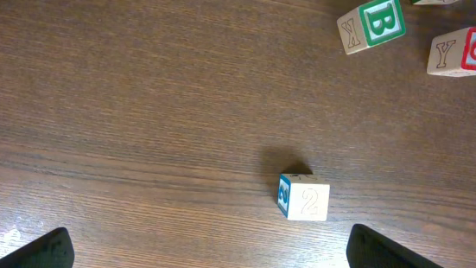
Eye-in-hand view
Were the photo printed and hung upside down on a wall, which of the pale block at x=458, y=58 or the number block at x=302, y=198 would be seen nearer the ceiling? the number block
If pixels are streamed from the bottom row upward, does the pale block at x=458, y=58 arrive after the number block at x=302, y=198? yes
If the number block at x=302, y=198 were pulled directly toward the pale block at x=458, y=58, would it move to the right or left in the image? right
In a horizontally flipped copy of this photo, which side of the number block at x=302, y=198 would the pale block at x=458, y=58 be on: right or left? left
